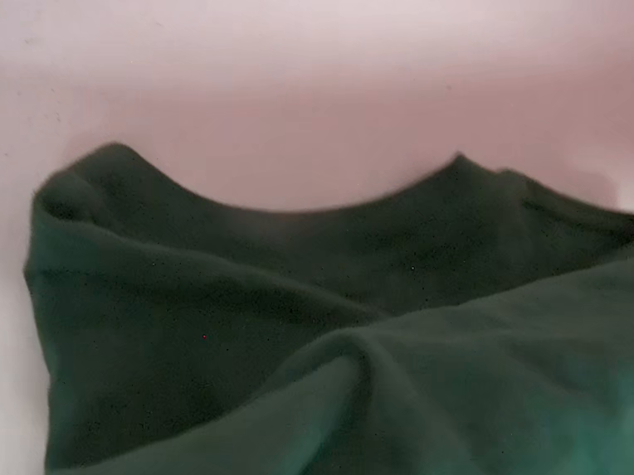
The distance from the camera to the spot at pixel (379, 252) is 23.7 centimetres.
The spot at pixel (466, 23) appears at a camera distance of 28.2 centimetres.
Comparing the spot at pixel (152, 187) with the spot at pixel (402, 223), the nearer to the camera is the spot at pixel (152, 187).
